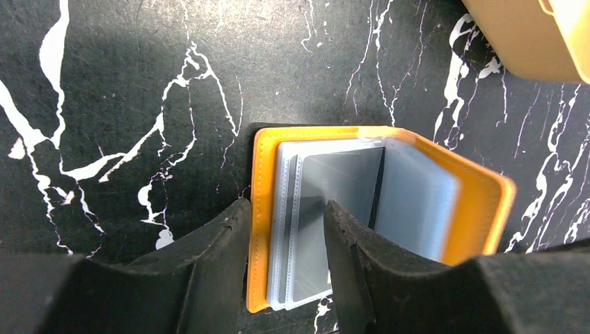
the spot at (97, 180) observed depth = 0.120 metres.
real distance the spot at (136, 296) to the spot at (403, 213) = 0.132 metres.
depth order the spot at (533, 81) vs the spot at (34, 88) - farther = The spot at (533, 81).
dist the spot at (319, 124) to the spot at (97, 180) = 0.101 metres.
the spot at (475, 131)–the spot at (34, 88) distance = 0.237 metres.
